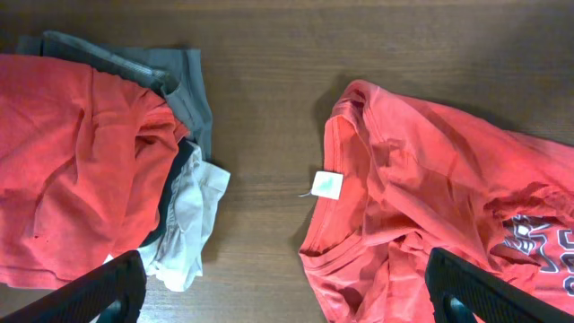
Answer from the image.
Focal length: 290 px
Given pixel <281, 129> and pixel <48, 66>, the farther one from the lens is pixel <281, 129>.
In camera coordinates, pixel <14, 205> has a depth of 10.3 inches.
The depth at pixel <58, 257> is 9.4 inches.
The depth of pixel <149, 180> is 10.9 inches.
